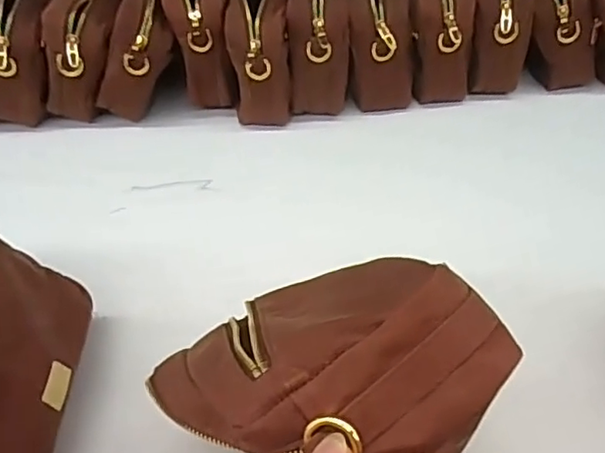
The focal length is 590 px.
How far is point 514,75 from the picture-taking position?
640 mm

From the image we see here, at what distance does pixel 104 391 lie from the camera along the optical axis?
38.4cm

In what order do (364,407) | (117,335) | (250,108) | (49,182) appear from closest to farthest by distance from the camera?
(364,407), (117,335), (49,182), (250,108)

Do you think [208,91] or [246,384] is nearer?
[246,384]

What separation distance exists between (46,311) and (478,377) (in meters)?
0.273

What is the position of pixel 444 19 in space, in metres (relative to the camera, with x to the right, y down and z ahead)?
(0.142, -0.205, 0.592)

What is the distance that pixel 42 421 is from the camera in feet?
1.090

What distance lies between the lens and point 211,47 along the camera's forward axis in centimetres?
61.2

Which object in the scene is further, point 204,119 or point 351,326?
point 204,119

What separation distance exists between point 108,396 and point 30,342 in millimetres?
65

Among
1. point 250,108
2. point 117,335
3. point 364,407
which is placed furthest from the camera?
point 250,108

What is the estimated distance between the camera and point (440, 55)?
0.612 metres

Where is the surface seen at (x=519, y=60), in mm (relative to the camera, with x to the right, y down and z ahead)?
(231, -176, 625)

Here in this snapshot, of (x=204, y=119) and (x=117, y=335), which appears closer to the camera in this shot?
(x=117, y=335)

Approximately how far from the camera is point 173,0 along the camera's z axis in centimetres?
60.3

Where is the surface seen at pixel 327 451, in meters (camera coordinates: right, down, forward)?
(0.009, 0.082, 0.209)

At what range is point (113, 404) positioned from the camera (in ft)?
1.244

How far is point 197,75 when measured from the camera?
63.3 centimetres

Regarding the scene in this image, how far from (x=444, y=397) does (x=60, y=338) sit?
25.5cm

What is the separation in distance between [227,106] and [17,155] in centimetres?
22.2

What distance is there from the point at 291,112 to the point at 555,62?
292 millimetres

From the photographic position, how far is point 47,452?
328 mm

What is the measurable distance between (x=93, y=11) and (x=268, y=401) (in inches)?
20.40
